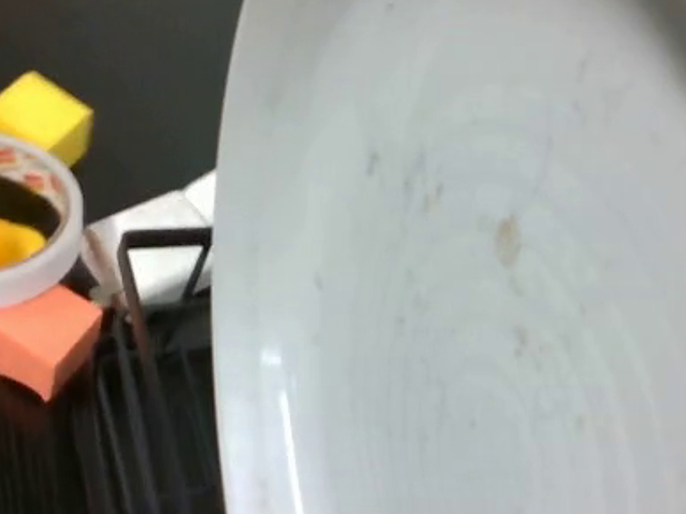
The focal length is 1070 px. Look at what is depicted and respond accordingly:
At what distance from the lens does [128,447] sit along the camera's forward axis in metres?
0.44

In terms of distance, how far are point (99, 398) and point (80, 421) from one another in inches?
0.51

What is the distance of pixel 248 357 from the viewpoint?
268mm

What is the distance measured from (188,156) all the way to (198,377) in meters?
0.14

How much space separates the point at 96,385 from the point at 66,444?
0.095ft

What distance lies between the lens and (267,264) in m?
0.26

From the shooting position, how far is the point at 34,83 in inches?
20.44

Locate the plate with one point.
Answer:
(499, 320)

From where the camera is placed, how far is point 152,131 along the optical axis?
57.1cm

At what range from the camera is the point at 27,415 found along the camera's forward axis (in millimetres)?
460

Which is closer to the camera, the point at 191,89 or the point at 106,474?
the point at 106,474

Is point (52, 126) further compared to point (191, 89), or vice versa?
point (191, 89)

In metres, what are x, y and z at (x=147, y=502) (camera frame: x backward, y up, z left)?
(-0.432, -0.100, 0.079)

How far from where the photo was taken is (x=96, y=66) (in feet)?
1.91

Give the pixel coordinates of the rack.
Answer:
(154, 255)

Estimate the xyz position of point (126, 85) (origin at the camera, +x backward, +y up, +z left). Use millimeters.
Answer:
(-583, 91, 116)

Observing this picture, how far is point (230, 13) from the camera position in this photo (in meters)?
0.64

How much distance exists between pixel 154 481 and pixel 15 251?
0.390ft
